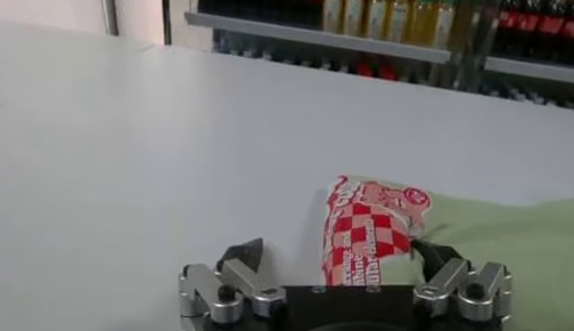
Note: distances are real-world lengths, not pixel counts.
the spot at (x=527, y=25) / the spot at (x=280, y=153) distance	114.3 centimeters
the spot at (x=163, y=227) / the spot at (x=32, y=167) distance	12.8 centimeters
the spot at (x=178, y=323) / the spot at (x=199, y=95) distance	30.8 centimeters
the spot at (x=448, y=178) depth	33.5 centimeters
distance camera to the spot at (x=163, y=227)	25.4 centimeters
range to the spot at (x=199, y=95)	45.2 centimeters
